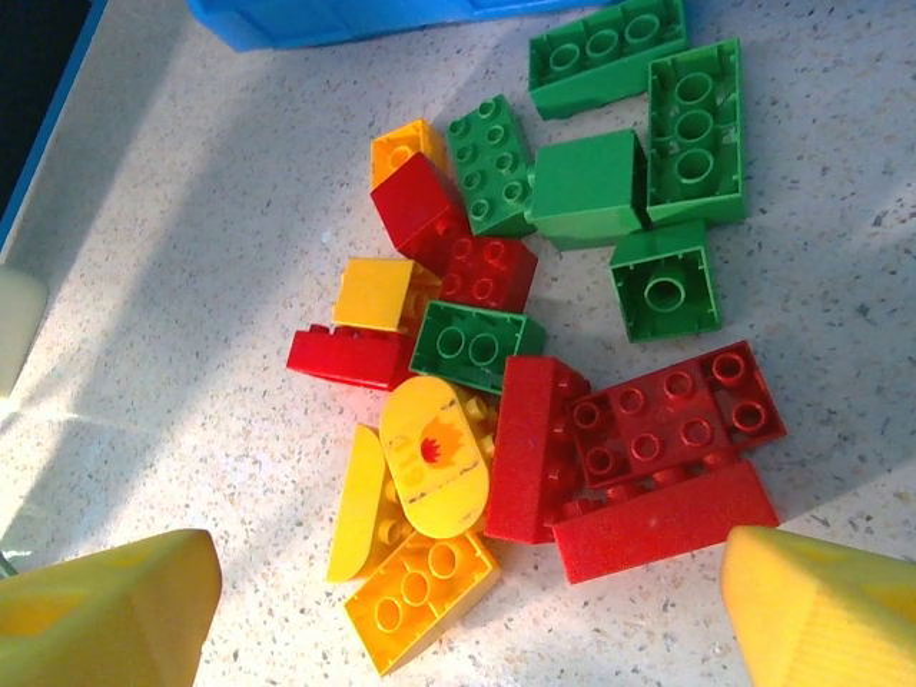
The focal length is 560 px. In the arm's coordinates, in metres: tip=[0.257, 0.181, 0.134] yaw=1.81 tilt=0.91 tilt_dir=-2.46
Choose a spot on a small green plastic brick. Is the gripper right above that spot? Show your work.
Small green plastic brick: pixel (590, 63)
Where the gripper would land: (618, 550)
Error right in the image: about 0.006 m (as if seen from straight overhead; perspective puts the point's pixel left of the landing spot)
Error up in the image: about 0.193 m
Image right, in the arm's axes = (cos(yaw), sin(yaw)) = (cos(1.81), sin(1.81)) = (-0.237, 0.972)
Image up, in the arm's axes = (-sin(yaw), cos(yaw)) = (-0.972, -0.237)
Move = error right * image right + error up * image up = 0.006 * (-0.237, 0.972) + 0.193 * (-0.972, -0.237) = (-0.189, -0.040) m
New position = tip + move = (0.257, 0.181) + (-0.189, -0.040) = (0.068, 0.141) m
Distance to move = sqrt((-0.189)^2 + (-0.040)^2) = 0.193 m
Lined up (within 0.02 m)? 0.193 >= 0.02, so no
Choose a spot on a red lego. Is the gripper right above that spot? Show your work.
Red lego: pixel (536, 475)
Where the gripper would land: (618, 550)
Error right in the image: about -0.025 m
Error up in the image: about 0.024 m
Image right, in the arm's axes = (cos(yaw), sin(yaw)) = (cos(1.81), sin(1.81)) = (-0.237, 0.972)
Image up, in the arm's axes = (-sin(yaw), cos(yaw)) = (-0.972, -0.237)
Move = error right * image right + error up * image up = -0.025 * (-0.237, 0.972) + 0.024 * (-0.972, -0.237) = (-0.017, -0.030) m
New position = tip + move = (0.257, 0.181) + (-0.017, -0.030) = (0.240, 0.151) m
Distance to move = sqrt((-0.017)^2 + (-0.030)^2) = 0.034 m
Lined up (within 0.02 m)? 0.034 >= 0.02, so no
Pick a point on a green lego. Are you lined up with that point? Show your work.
Green lego: pixel (694, 86)
Where the gripper would land: (618, 550)
Error right in the image: about 0.043 m
Error up in the image: about 0.163 m
Image right, in the arm's axes = (cos(yaw), sin(yaw)) = (cos(1.81), sin(1.81)) = (-0.237, 0.972)
Image up, in the arm's axes = (-sin(yaw), cos(yaw)) = (-0.972, -0.237)
Move = error right * image right + error up * image up = 0.043 * (-0.237, 0.972) + 0.163 * (-0.972, -0.237) = (-0.169, 0.003) m
New position = tip + move = (0.257, 0.181) + (-0.169, 0.003) = (0.088, 0.184) m
Distance to move = sqrt((-0.169)^2 + 0.003^2) = 0.169 m
Lined up (within 0.02 m)? 0.169 >= 0.02, so no
